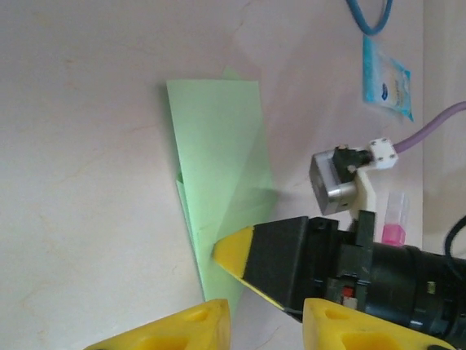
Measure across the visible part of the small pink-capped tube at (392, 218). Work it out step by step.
Actual span ≈ 3.5 cm
Edge pixels: (385, 217), (406, 220)
Apparent span = √((406 - 385)² + (220 - 217)²) = 21 px
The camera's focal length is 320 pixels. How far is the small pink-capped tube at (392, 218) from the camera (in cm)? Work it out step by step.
Distance = focal length · actual span / apparent span = 320 · 3.5 / 21 = 53.3 cm
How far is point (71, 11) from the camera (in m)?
0.16
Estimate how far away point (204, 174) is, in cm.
22.9
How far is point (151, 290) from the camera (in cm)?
19.9
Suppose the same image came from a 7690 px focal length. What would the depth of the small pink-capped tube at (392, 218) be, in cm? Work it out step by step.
Distance = focal length · actual span / apparent span = 7690 · 3.5 / 21 = 1281.7 cm
